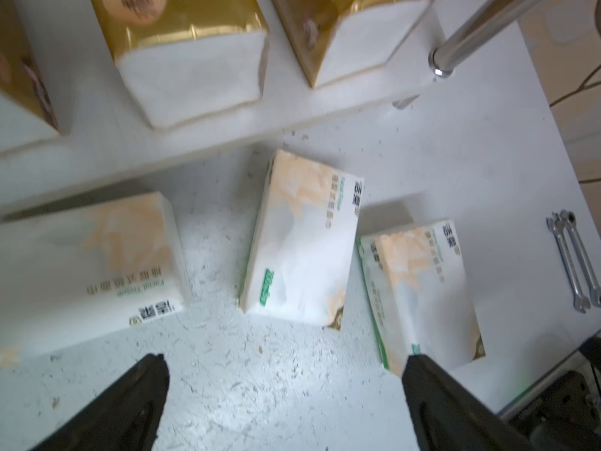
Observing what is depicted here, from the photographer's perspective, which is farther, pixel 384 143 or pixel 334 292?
pixel 384 143

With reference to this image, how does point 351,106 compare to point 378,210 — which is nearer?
point 351,106

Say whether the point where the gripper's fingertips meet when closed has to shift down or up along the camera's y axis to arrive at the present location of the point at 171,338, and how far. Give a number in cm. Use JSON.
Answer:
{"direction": "down", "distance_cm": 4.6}

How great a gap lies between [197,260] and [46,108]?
0.478 feet

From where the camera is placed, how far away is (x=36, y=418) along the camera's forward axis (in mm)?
188

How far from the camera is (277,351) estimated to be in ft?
0.82

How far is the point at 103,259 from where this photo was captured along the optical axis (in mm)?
166

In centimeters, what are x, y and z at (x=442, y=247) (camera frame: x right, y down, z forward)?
(13.9, 2.0, 25.6)

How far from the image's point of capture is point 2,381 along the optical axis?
0.18m

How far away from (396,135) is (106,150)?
304 millimetres

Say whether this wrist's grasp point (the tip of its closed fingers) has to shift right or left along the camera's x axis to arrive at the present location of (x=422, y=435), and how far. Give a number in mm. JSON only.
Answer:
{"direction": "right", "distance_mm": 46}

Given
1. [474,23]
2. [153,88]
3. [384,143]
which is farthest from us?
[384,143]

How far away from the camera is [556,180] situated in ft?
1.31

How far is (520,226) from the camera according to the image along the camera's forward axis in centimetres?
36.8

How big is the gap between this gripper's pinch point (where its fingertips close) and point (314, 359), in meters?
0.18

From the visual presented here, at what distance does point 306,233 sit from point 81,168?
0.17 meters

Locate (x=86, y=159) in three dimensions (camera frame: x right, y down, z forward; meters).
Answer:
(-0.146, -0.042, 0.163)

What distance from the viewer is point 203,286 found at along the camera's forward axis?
236 mm

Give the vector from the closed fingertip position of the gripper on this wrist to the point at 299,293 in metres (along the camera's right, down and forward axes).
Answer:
(0.004, 0.002, 0.111)

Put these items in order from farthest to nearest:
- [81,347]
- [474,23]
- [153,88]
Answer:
[474,23] > [81,347] > [153,88]

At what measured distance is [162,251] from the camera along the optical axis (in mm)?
179

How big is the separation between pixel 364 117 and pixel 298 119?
0.13m

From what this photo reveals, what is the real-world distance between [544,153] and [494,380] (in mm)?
316

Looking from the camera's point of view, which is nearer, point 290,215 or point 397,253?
point 290,215

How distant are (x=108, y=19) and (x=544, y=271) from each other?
1.715 feet

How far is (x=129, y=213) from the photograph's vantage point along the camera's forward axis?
175 millimetres

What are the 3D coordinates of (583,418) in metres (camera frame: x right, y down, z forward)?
(0.342, 0.219, 0.326)
